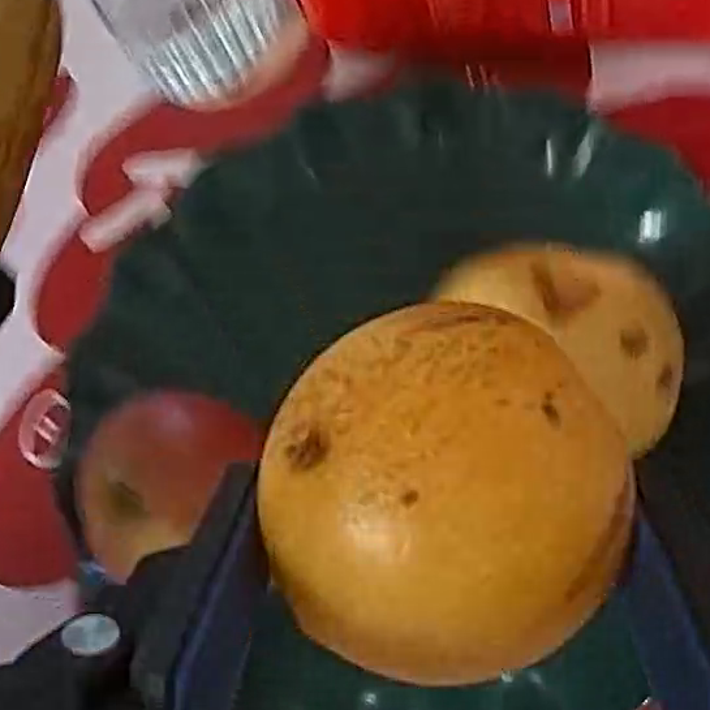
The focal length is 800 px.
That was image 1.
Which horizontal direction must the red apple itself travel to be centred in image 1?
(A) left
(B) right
B
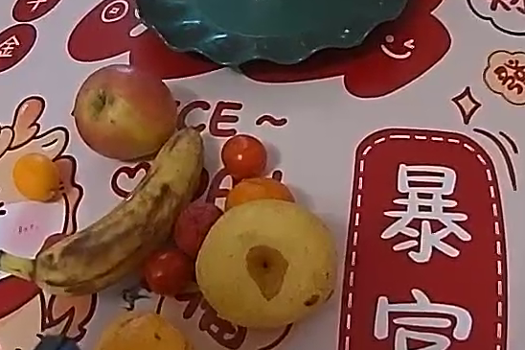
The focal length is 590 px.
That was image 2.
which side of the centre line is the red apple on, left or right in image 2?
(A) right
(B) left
B
